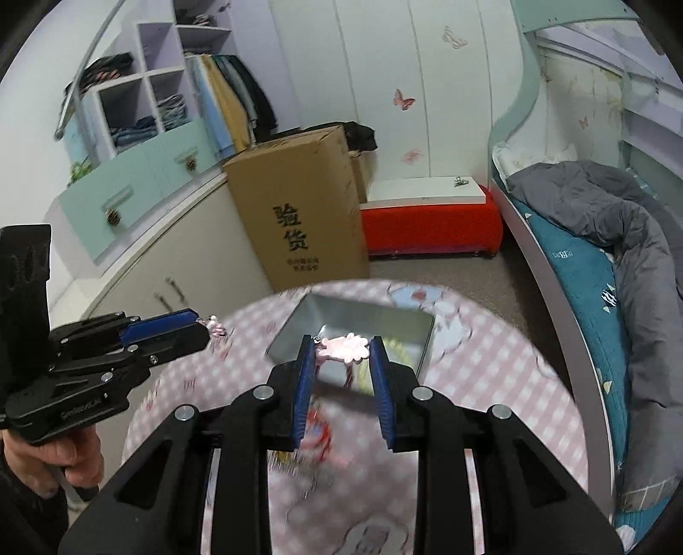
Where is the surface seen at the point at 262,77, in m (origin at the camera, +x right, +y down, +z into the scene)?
(-0.438, -1.123, 1.112)

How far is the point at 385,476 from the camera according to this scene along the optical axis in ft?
0.605

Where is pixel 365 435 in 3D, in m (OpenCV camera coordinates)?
(0.024, 0.151, 0.221)

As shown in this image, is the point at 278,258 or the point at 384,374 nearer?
the point at 384,374

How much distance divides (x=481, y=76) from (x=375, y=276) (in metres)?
1.331

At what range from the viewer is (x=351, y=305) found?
0.908 feet

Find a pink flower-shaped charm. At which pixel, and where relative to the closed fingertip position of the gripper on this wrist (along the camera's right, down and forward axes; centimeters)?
[345, 347], offset (0.1, -0.2, 0.0)

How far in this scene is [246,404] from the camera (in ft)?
0.234

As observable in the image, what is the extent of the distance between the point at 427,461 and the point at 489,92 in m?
1.644

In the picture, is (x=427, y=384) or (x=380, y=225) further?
(x=380, y=225)

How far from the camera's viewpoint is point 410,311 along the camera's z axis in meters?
0.246

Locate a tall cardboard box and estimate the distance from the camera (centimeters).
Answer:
[298, 205], 96.7 centimeters

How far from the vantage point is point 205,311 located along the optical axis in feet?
2.862

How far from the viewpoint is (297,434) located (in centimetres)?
6.7

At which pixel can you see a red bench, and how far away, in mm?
(431, 226), 1288 mm

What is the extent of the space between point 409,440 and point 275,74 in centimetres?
161.6

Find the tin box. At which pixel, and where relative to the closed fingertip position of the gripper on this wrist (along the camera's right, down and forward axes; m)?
[298, 324], offset (-0.047, 0.014, 0.153)

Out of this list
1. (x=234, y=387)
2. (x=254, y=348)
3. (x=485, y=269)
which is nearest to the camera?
(x=234, y=387)

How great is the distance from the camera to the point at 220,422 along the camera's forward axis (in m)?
0.066

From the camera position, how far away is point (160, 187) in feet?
2.444

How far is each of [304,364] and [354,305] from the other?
0.179m
